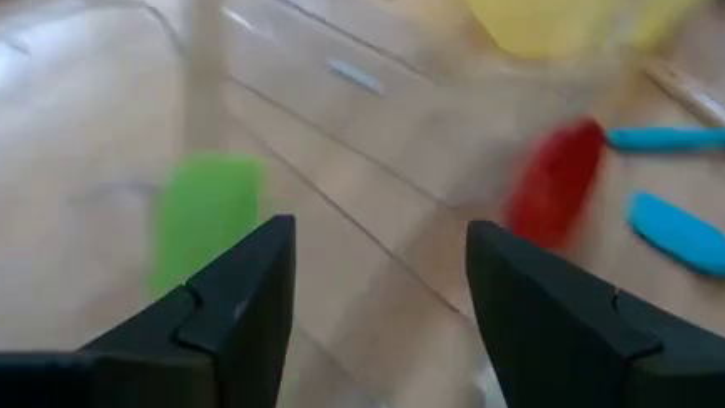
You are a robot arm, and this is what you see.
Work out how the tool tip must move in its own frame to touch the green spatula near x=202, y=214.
Left: 2.2 in, down: 1.3 in and forward: 3.3 in
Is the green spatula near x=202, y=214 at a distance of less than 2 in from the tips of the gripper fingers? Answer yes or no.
No
